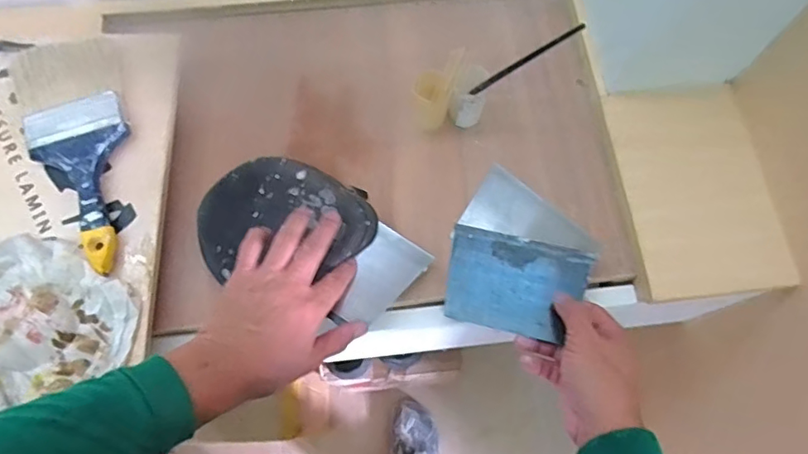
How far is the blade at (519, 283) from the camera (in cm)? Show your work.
Opposite edges: (448, 265), (583, 296)
Actual size ~ 13.8 cm
Size in pixels = sqrt((583 - 448)**2 + (296 - 265)**2) = 139 px
Focal length ~ 550 px
Distance = focal length * actual size / size in pixels = 550 * 13.8 / 139 = 54.6 cm
